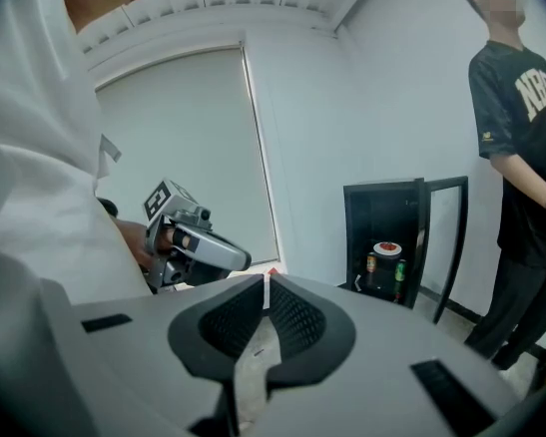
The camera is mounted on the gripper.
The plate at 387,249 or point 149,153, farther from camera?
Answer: point 149,153
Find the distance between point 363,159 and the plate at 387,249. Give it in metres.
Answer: 0.846
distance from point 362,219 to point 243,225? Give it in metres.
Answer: 0.886
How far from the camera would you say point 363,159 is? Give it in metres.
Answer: 1.156
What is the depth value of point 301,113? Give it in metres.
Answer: 1.016
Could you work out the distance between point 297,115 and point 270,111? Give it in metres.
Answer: 0.224
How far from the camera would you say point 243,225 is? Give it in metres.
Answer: 1.235
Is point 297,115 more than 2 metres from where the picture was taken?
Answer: no
